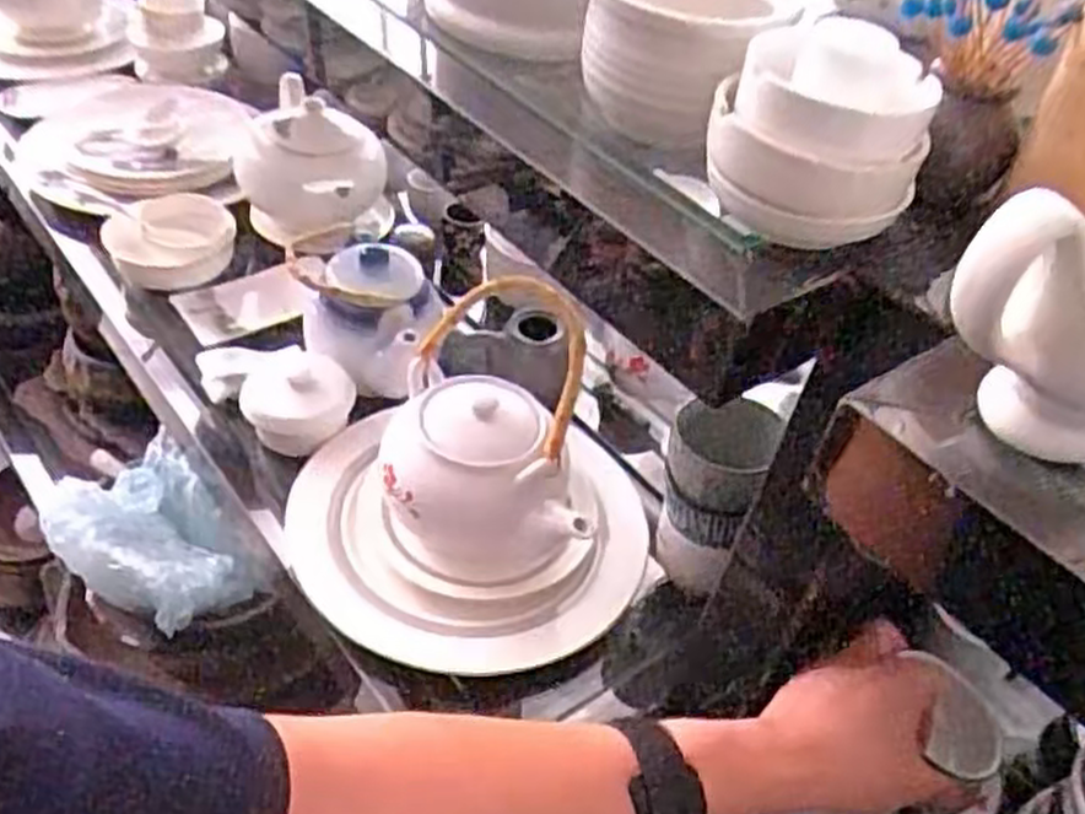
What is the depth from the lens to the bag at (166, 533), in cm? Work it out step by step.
Edges: (157, 433), (248, 601)
Actual span across the view ~ 16.2 cm
Apparent span = sqrt((248 - 157)**2 + (601 - 433)**2) = 191 px
Focal length ~ 980 px
Distance = focal length * actual span / apparent span = 980 * 16.2 / 191 = 83.1 cm
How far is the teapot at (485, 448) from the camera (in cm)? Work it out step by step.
Edges: (497, 276), (495, 586)
Actual span across the view ~ 21.3 cm
Apparent span = sqrt((497 - 495)**2 + (586 - 276)**2) = 310 px
Distance = focal length * actual span / apparent span = 980 * 21.3 / 310 = 67.3 cm
